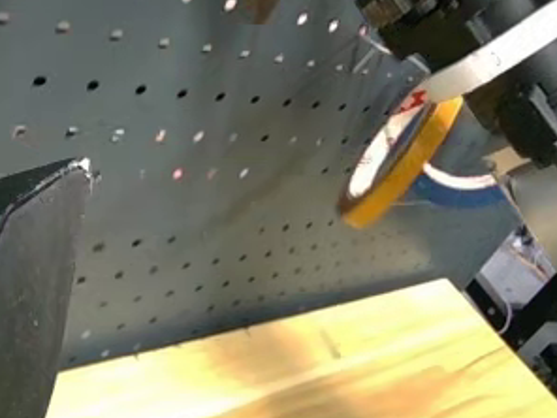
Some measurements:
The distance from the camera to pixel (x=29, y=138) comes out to 11.5 in.
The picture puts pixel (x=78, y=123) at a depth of 11.9 in.
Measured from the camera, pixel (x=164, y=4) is 11.2 in away.
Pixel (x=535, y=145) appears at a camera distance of 10.4 in.
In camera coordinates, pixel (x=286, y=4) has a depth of 13.0 in.
